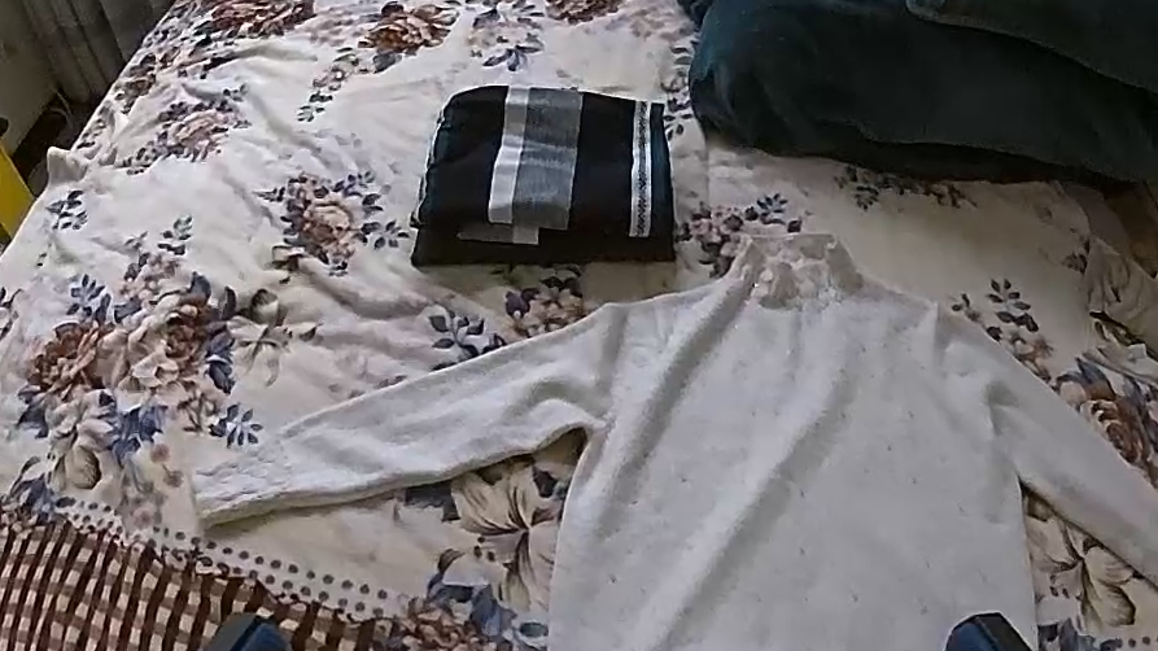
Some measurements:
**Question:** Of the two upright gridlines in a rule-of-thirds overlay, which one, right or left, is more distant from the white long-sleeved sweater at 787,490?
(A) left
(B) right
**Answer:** (A) left

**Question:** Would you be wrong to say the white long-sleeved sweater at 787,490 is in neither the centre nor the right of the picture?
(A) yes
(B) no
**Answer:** (A) yes

